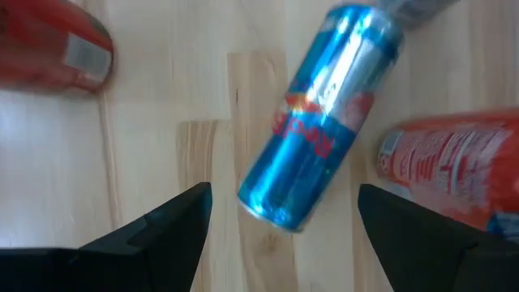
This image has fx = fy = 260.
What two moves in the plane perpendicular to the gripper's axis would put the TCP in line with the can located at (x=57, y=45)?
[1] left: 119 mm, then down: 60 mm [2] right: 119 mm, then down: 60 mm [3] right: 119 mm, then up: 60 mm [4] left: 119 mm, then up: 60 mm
[4] left: 119 mm, then up: 60 mm
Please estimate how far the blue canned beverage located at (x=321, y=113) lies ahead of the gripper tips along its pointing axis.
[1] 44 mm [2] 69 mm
[1] 44 mm
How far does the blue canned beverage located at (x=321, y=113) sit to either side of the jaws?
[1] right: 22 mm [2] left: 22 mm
[1] right: 22 mm
